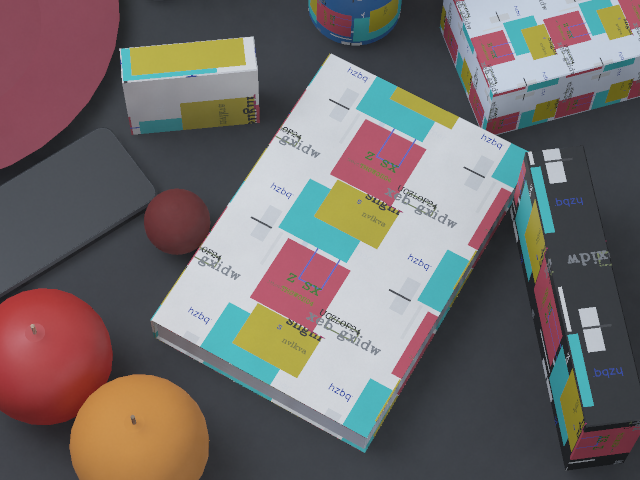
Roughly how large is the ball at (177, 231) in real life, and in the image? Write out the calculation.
Physical size ≈ 4.2 cm
Edges: (177, 189), (177, 254)
Size in the image = 254 - 189 = 65 px
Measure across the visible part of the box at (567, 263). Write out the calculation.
Physical size ≈ 19.7 cm
Edges: (543, 150), (610, 464)
Size in the image = √((610 - 543)² + (464 - 150)²) = 321 px
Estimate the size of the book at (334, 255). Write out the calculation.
Physical size ≈ 22.7 cm
Edges: (254, 392), (425, 101)
Size in the image = √((425 - 254)² + (392 - 101)²) = 338 px
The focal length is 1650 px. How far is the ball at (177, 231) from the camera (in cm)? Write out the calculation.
Distance from the camera = focal length × physical size / size in the image = 1650 × 4.2 / 65 = 106.6 cm
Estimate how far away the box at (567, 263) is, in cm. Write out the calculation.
Distance from the camera = focal length × physical size / size in the image = 1650 × 19.7 / 321 = 101.3 cm
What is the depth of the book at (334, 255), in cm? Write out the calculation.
Distance from the camera = focal length × physical size / size in the image = 1650 × 22.7 / 338 = 110.8 cm
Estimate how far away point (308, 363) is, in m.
1.017
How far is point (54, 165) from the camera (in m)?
1.098
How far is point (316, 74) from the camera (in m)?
1.108
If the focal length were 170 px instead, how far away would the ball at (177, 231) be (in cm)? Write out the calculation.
Distance from the camera = focal length × physical size / size in the image = 170 × 4.2 / 65 = 11.0 cm
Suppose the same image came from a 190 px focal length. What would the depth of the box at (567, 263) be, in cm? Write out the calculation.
Distance from the camera = focal length × physical size / size in the image = 190 × 19.7 / 321 = 11.7 cm
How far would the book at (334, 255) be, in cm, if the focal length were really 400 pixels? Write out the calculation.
Distance from the camera = focal length × physical size / size in the image = 400 × 22.7 / 338 = 26.9 cm
